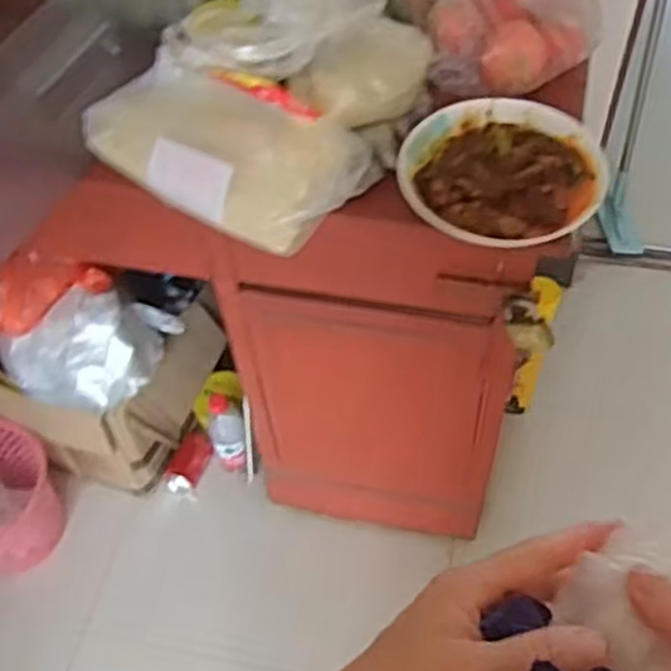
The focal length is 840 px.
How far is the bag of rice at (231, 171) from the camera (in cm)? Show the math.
Edge pixels: (95, 103), (343, 205)
True size ≈ 27.2 cm
Apparent size = √((343 - 95)² + (205 - 103)²) = 268 px
Distance from the camera = focal length · true size / apparent size = 840 · 27.2 / 268 = 85.3 cm
